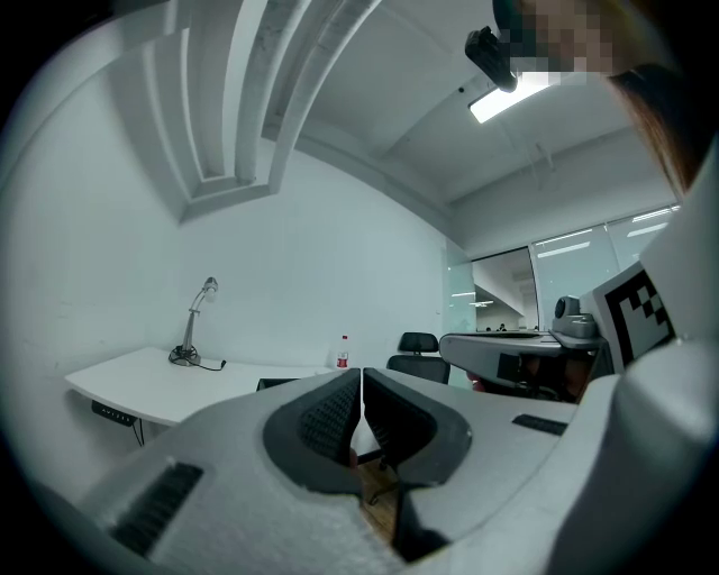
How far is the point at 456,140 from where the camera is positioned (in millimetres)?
1780

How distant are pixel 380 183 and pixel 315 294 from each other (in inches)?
65.54

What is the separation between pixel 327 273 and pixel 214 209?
0.874 meters

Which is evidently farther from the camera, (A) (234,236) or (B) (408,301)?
(B) (408,301)

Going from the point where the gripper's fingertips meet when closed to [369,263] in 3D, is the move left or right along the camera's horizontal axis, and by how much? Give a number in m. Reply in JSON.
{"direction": "right", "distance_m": 0.064}

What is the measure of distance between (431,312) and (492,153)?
2652 mm

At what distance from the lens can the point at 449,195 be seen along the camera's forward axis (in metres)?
2.774

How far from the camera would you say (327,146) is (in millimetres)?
1588

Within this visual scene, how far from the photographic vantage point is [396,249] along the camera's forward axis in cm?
157.9

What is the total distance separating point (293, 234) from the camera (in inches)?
42.62

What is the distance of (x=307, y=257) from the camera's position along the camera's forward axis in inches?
43.58

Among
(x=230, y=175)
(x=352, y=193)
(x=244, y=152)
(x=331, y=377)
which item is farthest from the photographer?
(x=352, y=193)

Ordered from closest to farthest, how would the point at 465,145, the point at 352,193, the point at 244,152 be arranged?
1. the point at 244,152
2. the point at 352,193
3. the point at 465,145

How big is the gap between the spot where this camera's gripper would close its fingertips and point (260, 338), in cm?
99.2

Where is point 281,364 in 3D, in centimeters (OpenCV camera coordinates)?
(-47.1, 46.8, 90.7)

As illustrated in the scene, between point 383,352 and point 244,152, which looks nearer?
point 244,152

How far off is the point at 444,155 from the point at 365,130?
4.128ft

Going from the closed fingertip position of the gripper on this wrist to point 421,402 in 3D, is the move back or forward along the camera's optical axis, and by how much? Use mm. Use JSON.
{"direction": "back", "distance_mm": 46}

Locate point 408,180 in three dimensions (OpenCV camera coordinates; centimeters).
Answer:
(71.8, -159.1, 224.1)

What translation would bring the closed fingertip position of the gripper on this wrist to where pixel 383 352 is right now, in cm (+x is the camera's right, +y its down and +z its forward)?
(18.2, 48.1, 120.5)

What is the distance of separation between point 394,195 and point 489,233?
5.621 feet

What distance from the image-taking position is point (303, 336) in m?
1.010

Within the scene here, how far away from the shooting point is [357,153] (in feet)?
5.905

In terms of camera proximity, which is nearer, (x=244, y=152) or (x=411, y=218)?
(x=244, y=152)

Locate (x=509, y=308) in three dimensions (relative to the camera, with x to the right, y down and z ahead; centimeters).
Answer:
(459.2, 67.7, 420.4)

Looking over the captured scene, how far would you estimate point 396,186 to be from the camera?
6.840 ft

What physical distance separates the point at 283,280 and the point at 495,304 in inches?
212.92
